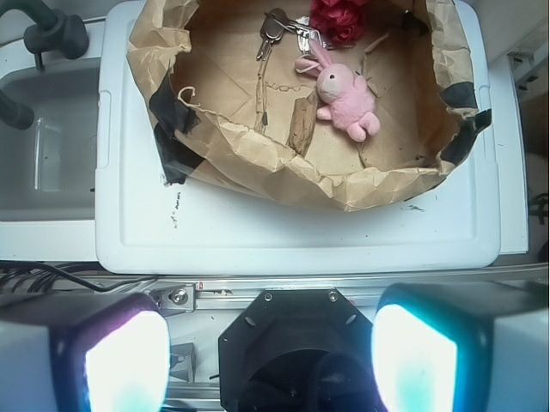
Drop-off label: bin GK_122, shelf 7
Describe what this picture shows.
A brown paper bag on a white plastic surface holds a pink toy rabbit, some keys, a red flower-like object and bits of wood, with a grey sink to the left and dark gripper parts at the bottom.
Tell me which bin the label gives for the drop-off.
The label gives bin GK_122.
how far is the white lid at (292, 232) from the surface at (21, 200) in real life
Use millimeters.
309mm
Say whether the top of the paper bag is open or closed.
The top of the paper bag is open.
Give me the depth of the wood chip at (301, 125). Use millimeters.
271mm
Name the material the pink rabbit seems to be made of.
Soft plush fabric
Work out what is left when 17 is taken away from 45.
Taking 17 away from 45 leaves 28.
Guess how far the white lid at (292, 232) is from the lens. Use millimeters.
276mm
